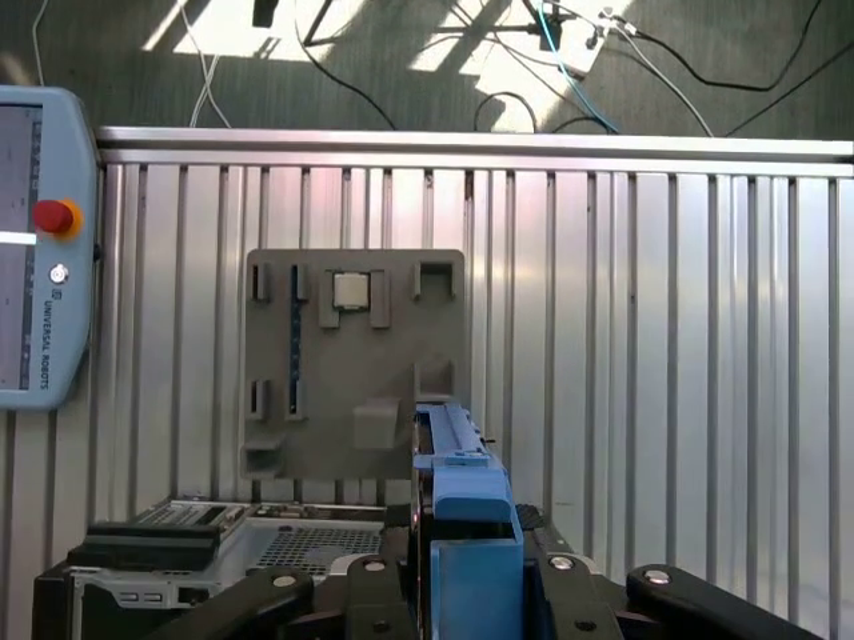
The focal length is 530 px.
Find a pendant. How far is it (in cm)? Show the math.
Position in the image: (34, 255)
Edges: (49, 88), (49, 409)
Size in pixels = 409 - 88 = 321 px
Actual size ~ 29.4 cm
Distance = focal length * actual size / size in pixels = 530 * 29.4 / 321 = 48.5 cm
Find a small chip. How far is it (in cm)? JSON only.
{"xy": [351, 290], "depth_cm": 49.5}
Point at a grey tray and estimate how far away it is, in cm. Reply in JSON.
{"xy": [320, 399], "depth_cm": 49.9}
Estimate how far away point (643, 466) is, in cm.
50.9
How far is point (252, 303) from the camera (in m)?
0.502
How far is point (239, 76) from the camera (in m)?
1.369
